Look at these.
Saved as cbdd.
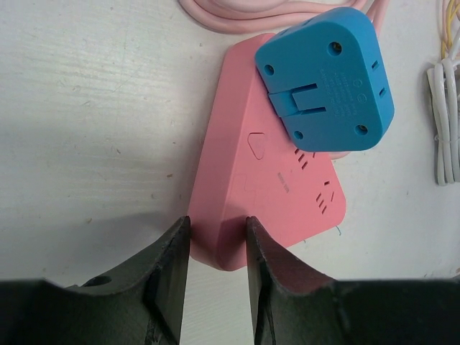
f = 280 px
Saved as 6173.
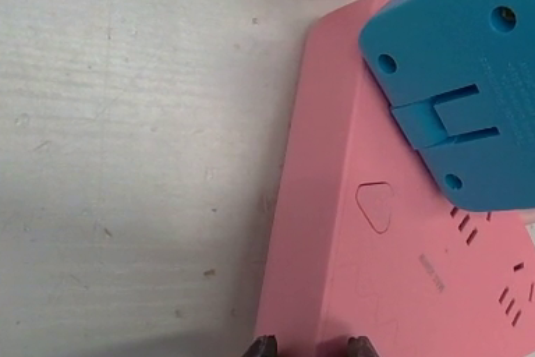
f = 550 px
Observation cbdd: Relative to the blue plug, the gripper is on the left.
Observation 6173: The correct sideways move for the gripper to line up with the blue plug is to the right.
